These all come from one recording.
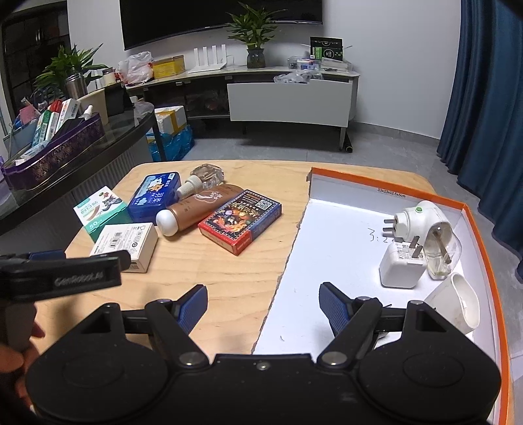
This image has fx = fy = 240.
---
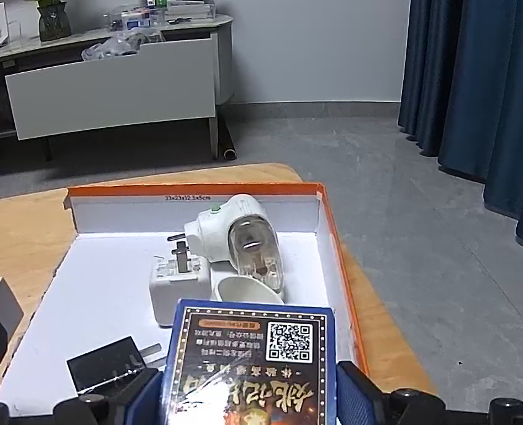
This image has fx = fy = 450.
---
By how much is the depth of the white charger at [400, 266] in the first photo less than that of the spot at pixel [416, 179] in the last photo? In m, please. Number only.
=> 1.207
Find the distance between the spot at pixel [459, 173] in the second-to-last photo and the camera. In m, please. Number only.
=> 1.048
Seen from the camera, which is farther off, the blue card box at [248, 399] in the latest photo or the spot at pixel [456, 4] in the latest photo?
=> spot at pixel [456, 4] in the latest photo
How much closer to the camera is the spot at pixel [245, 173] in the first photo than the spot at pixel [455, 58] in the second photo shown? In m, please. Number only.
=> 0.989
